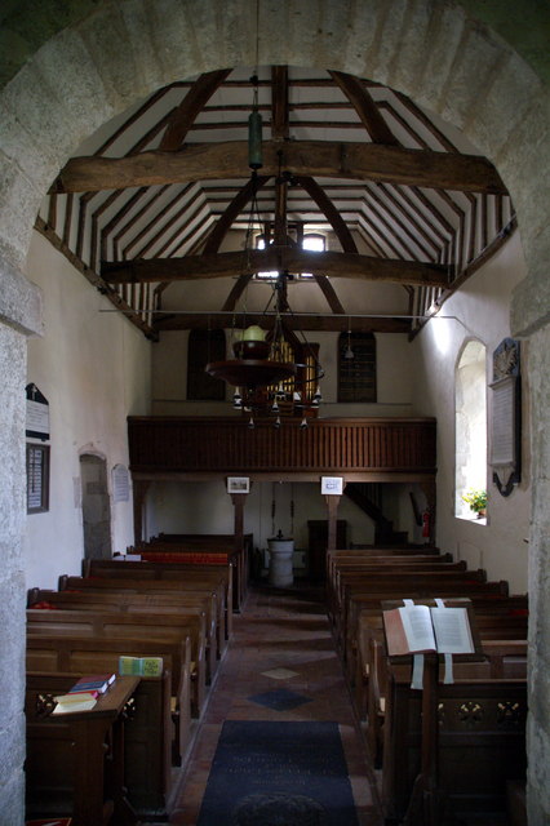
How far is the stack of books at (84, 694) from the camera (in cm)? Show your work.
Edge pixels: (57, 715), (114, 674)
True size ≈ 39.2 cm
Size in pixels = √((114 - 57)² + (715 - 674)²) = 70 px
Focal length ≈ 650 px
Distance = focal length · true size / size in pixels = 650 · 39.2 / 70 = 364.0 cm
